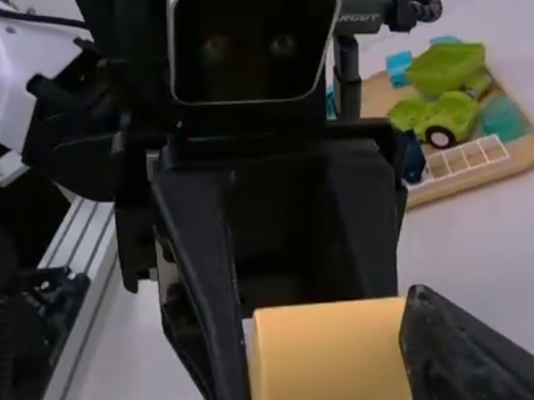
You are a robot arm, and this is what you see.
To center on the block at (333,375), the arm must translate right.
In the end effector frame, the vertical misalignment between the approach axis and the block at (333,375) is 1 centimeter down.
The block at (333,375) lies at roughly 10 centimeters from the camera.
